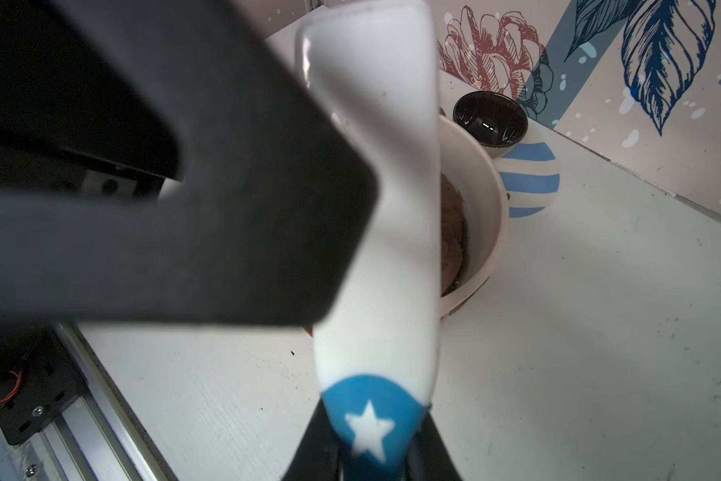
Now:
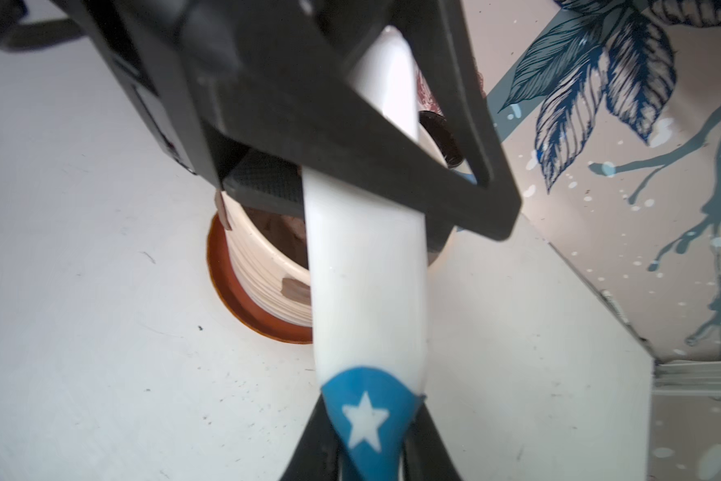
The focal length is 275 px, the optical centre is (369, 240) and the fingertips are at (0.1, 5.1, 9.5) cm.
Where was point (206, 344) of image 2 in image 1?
[299, 366]
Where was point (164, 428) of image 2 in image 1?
[277, 440]
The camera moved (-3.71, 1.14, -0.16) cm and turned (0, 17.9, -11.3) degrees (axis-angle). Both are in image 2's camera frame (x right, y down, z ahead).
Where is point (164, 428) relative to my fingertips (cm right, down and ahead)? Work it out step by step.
In image 1: (277, 440)
Lens distortion: small, but non-square pixels can throw off triangulation
Estimated depth ≈ 24.7 cm
Right of the camera ≈ -18.5 cm
Down from the camera ≈ 15.8 cm
From the fingertips = (right, down, depth) − fingertips = (-18.5, 15.8, 24.7) − (0.1, 5.1, 9.5) = (-18.6, 10.7, 15.2) cm
Between the fingers? no
